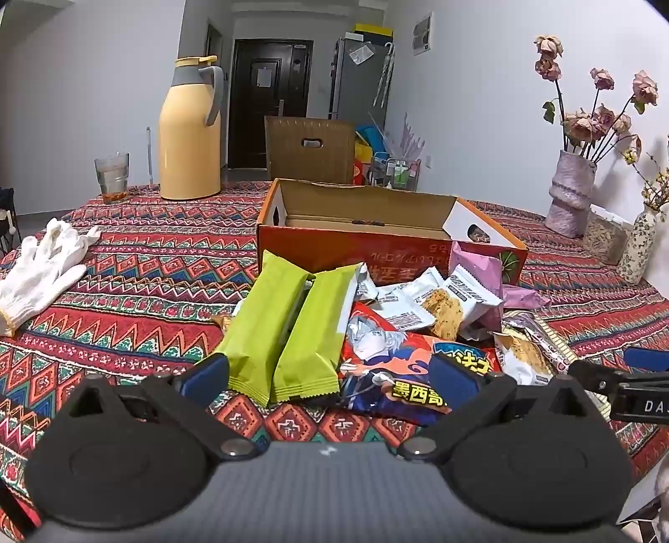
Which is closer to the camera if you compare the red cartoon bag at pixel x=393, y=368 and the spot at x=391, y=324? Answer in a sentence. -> Comparing the red cartoon bag at pixel x=393, y=368 with the spot at x=391, y=324, the nearer to the camera is the red cartoon bag at pixel x=393, y=368.
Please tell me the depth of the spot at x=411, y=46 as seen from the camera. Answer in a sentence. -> The estimated depth of the spot at x=411, y=46 from the camera is 2040 millimetres.
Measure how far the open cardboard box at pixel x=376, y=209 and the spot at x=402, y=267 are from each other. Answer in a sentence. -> Measured in 3D, the distance from the open cardboard box at pixel x=376, y=209 to the spot at x=402, y=267 is 224 millimetres.
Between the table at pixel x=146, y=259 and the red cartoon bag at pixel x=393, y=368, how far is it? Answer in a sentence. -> Going straight from the red cartoon bag at pixel x=393, y=368 to the table at pixel x=146, y=259 covers 332 millimetres.
